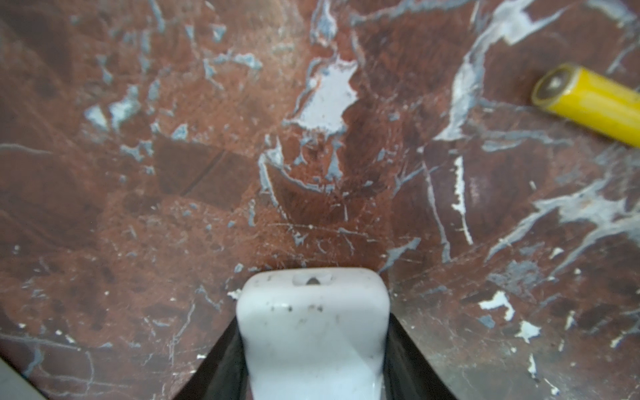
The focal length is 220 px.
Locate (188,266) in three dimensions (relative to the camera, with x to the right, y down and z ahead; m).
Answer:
(-0.052, 0.025, 0.089)

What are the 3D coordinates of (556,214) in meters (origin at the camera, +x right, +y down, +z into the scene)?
(0.083, 0.005, 0.079)

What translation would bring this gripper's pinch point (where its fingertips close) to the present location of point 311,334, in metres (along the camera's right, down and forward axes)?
(-0.002, -0.008, -0.017)

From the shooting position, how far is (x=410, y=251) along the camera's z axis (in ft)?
0.28

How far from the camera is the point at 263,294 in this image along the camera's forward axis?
0.248ft

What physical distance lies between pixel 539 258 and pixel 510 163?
0.04m

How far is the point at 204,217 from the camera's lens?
0.08 m

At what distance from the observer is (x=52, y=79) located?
6.6 cm

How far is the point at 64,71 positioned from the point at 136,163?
0.03 m

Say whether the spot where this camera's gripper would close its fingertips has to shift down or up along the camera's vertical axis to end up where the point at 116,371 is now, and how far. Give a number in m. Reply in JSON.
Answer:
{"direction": "down", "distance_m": 0.030}

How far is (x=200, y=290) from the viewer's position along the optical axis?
0.09 m

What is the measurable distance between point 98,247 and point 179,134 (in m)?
0.06

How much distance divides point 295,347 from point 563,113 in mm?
104

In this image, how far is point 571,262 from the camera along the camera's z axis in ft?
0.28

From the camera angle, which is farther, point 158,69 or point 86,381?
point 86,381

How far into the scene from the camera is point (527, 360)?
4.13 inches

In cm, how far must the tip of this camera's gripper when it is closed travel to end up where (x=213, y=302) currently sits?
4.5

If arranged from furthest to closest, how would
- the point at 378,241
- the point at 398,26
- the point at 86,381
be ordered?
the point at 86,381 → the point at 378,241 → the point at 398,26

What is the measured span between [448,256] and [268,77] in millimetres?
85

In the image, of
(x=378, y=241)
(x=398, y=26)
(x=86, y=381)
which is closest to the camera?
(x=398, y=26)

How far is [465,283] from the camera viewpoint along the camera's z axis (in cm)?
9.0

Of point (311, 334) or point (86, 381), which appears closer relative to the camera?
point (311, 334)

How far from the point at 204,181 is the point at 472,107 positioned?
8.7cm

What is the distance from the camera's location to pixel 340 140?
0.07 m

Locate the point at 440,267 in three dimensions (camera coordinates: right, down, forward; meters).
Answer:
(0.047, 0.025, 0.087)

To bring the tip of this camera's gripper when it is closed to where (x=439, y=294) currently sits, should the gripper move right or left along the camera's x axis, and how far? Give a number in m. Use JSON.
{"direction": "right", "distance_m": 0.050}
